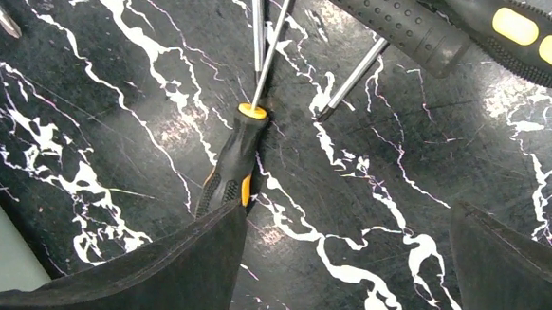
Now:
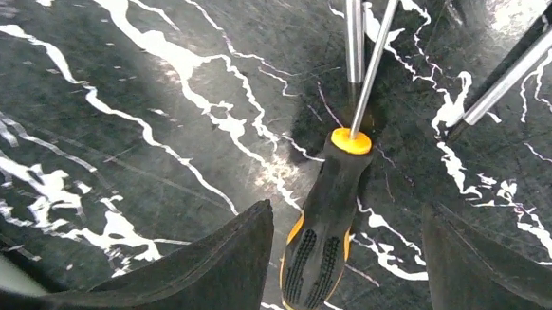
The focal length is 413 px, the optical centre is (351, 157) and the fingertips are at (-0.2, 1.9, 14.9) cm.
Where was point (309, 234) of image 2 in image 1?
[216, 176]
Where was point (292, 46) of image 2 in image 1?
[222, 46]
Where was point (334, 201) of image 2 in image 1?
[236, 151]
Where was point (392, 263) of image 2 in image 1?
[284, 222]
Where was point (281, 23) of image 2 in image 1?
[217, 30]
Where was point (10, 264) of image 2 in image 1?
out of view
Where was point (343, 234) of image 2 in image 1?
[241, 180]
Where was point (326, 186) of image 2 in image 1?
[232, 140]
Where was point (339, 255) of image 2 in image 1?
[236, 195]
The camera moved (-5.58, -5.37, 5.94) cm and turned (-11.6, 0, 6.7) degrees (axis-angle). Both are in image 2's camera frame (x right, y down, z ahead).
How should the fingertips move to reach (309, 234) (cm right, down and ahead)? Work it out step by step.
In image 1: (216, 176)
Lens distortion: small
With the camera's turn undone = (216, 176) rotated by (11.6, 0, -6.7) degrees = (213, 108)
Parallax in y = 108 - 234 = -126 px
Pixels from centre = 108 - 157 = -49 px
Depth = (focal length × move down - pixels from centre × move ahead) / parallax = (413 × (-5.37) - (-49) × 5.94) / (-126) = (-2217.81 - (-291.06)) / (-126) = -1926.75 / (-126) = 15.3 cm
Right of the camera = (x - centre x) × depth / focal length = (309 - 351) × 15.3 / 413 = -1.6 cm
Down from the camera = (y - centre y) × depth / focal length = (234 - 157) × 15.3 / 413 = 2.9 cm
From the fingertips = (right, down, depth) - fingertips = (-1.6, 2.9, 15.3) - (-0.2, 1.9, 14.9) = (-1.4, 1.0, 0.4) cm
Between the fingers? yes
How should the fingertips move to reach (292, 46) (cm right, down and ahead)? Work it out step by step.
In image 1: (222, 46)
Lens distortion: small
With the camera's turn undone = (222, 46) rotated by (11.6, 0, -6.7) degrees = (194, -32)
Parallax in x = 194 - 292 = -98 px
Pixels from centre = 194 - 351 = -157 px
Depth = (focal length × move right - pixels from centre × move ahead) / parallax = (413 × (-5.58) - (-157) × 5.94) / (-98) = (-2304.54 - (-932.58)) / (-98) = -1371.96 / (-98) = 14.0 cm
Right of the camera = (x - centre x) × depth / focal length = (292 - 351) × 14.0 / 413 = -2.0 cm
Down from the camera = (y - centre y) × depth / focal length = (46 - 157) × 14.0 / 413 = -3.8 cm
From the fingertips = (right, down, depth) - fingertips = (-2.0, -3.8, 14.0) - (-0.2, 1.9, 14.9) = (-1.8, -5.7, -0.9) cm
Between the fingers? no
